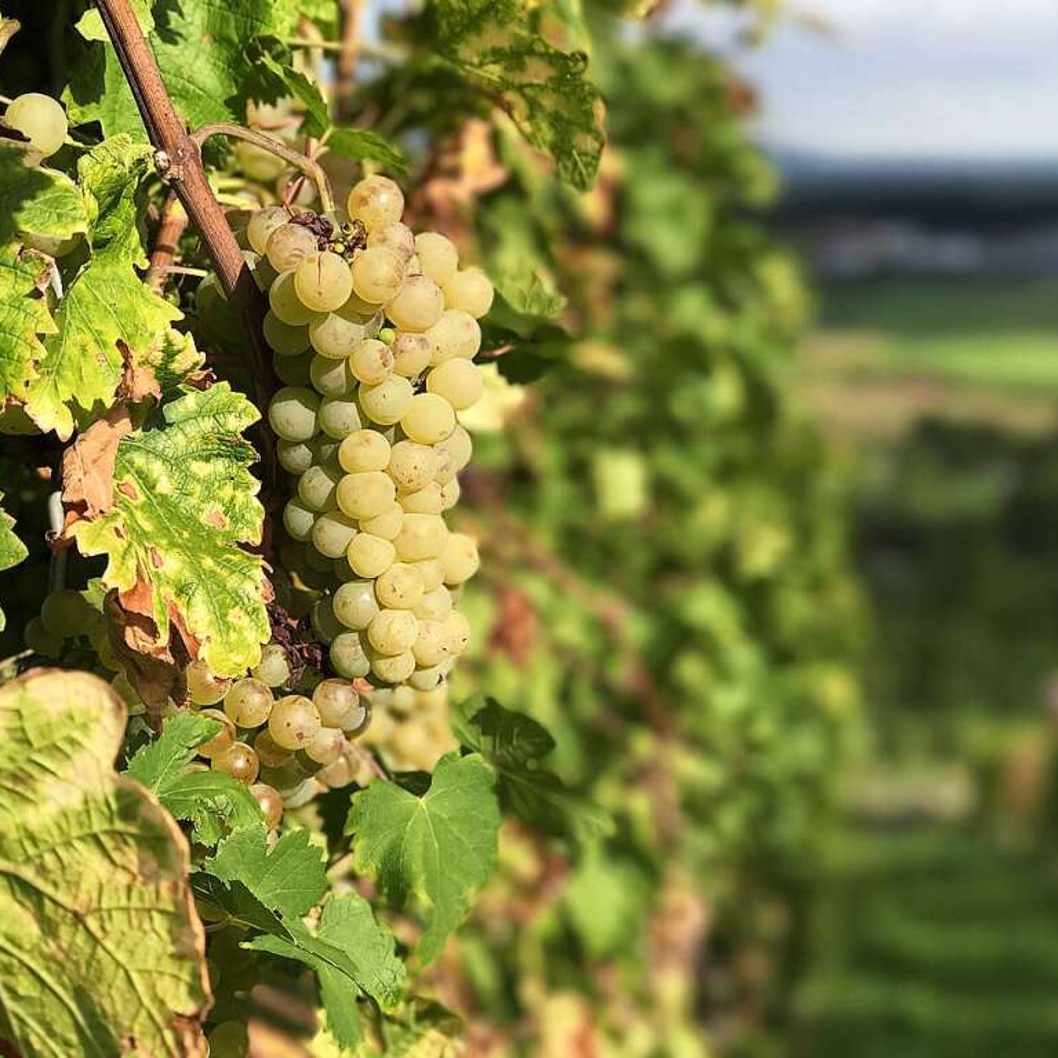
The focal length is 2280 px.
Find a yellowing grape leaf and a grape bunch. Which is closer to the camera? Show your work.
Yellowing grape leaf: pixel (37, 879), depth ≈ 61.4 cm
Grape bunch: pixel (374, 426), depth ≈ 72.0 cm
Comparison: 61.4 < 72.0
Closer to the camera: yellowing grape leaf
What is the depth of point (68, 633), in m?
0.722
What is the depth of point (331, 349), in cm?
69.2
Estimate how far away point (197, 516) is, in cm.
68.4
